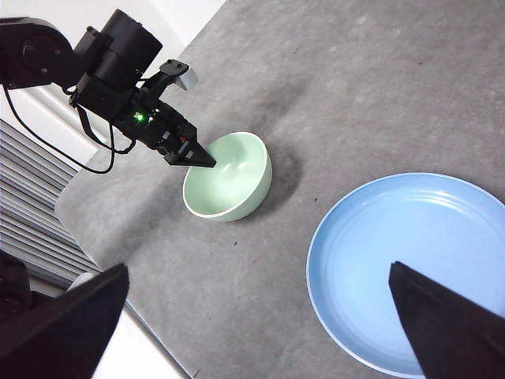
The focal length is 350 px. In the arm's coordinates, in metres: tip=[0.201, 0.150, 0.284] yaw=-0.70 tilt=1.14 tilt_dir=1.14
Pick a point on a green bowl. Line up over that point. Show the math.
Green bowl: pixel (230, 178)
Where the gripper would land: below the picture
Error right in the picture ≈ -0.175 m
Error up in the picture ≈ 0.295 m
Picture right, in the arm's axes = (cos(yaw), sin(yaw)) = (cos(-0.70), sin(-0.70)) = (0.765, -0.644)
Picture up, in the arm's axes = (-sin(yaw), cos(yaw)) = (0.644, 0.765)
Move = error right × picture right + error up × picture up = -0.175 × (0.765, -0.644) + 0.295 × (0.644, 0.765) = (0.056, 0.338) m
Goal = tip + move = (0.201, 0.150) + (0.056, 0.338) = (0.257, 0.488) m
Distance to move = √(0.056² + 0.338²) = 0.343 m
Lined up before the move (within 0.02 m)? 0.343 ≥ 0.02, so no
